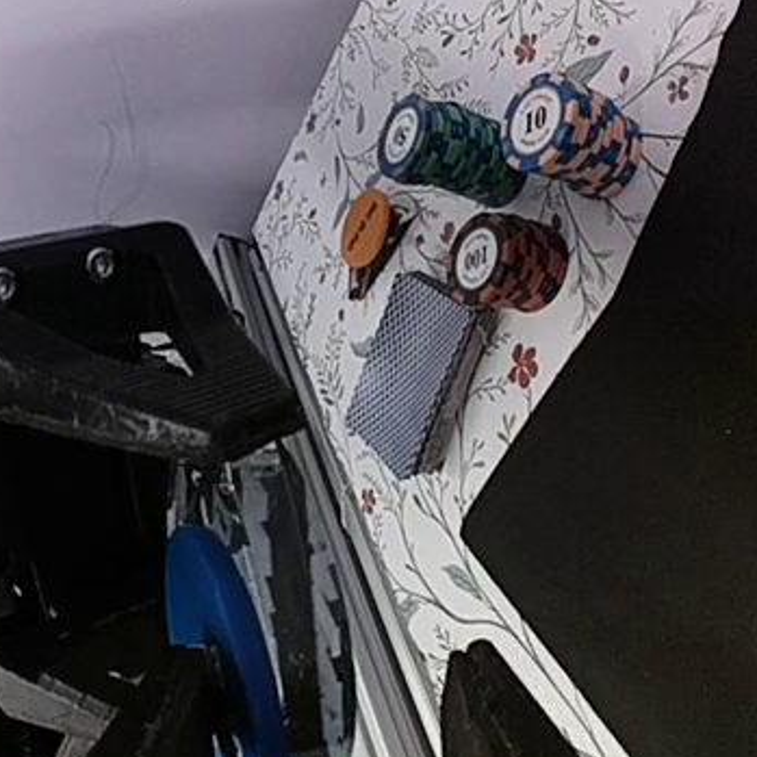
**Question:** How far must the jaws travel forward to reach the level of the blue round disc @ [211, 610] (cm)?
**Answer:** 0.6 centimeters

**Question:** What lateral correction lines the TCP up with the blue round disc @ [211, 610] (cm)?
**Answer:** Left: 1.6 centimeters

